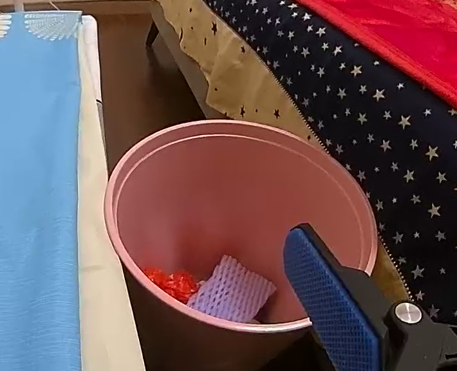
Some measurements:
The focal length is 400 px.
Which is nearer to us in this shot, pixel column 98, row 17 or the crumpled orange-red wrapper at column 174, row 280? crumpled orange-red wrapper at column 174, row 280
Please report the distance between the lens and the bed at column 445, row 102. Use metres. 0.291
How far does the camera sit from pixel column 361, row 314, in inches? 3.3
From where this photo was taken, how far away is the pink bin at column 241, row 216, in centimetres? 49.3
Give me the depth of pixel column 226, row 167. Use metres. 0.459
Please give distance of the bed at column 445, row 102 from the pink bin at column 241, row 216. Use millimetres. 280
